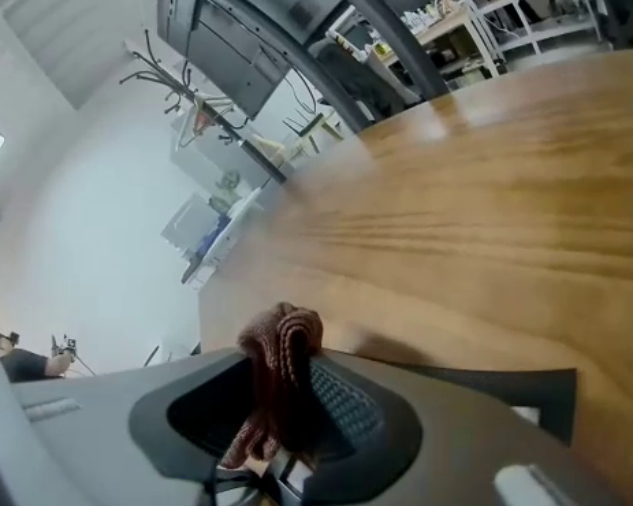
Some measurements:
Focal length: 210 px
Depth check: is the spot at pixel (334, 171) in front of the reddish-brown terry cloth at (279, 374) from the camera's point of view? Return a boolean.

False

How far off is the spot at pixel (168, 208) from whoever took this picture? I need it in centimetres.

About 166.3 cm

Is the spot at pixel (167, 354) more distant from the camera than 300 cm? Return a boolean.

False

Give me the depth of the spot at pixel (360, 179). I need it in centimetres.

About 31.8 cm

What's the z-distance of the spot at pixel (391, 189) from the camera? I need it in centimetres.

About 24.5 cm

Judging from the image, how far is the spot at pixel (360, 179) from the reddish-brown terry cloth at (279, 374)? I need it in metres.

About 0.299 m

